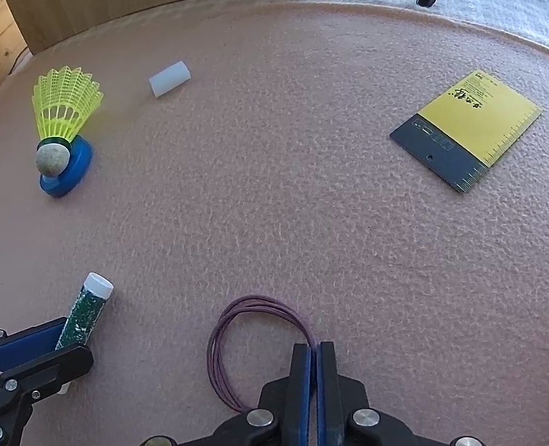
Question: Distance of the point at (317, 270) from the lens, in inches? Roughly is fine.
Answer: Maybe 6 inches.

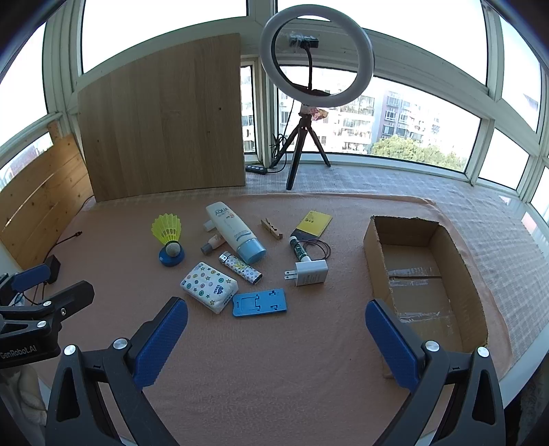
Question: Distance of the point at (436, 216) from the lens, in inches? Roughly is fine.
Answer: Maybe 17 inches.

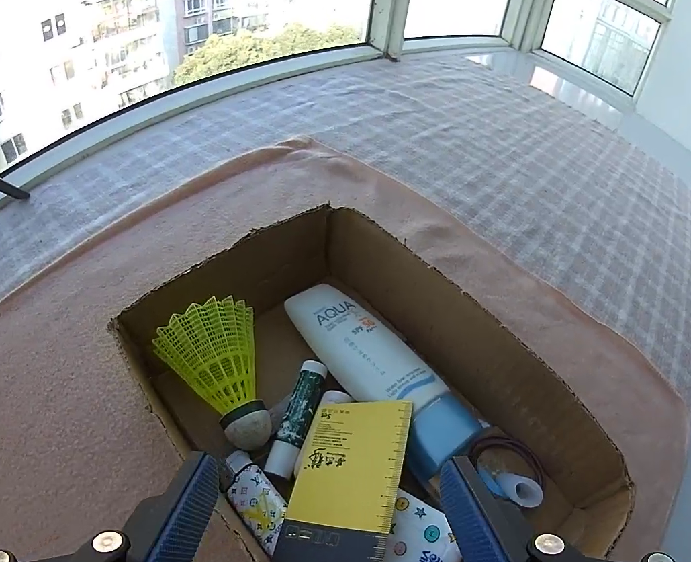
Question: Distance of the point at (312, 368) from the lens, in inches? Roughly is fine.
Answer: Maybe 9 inches.

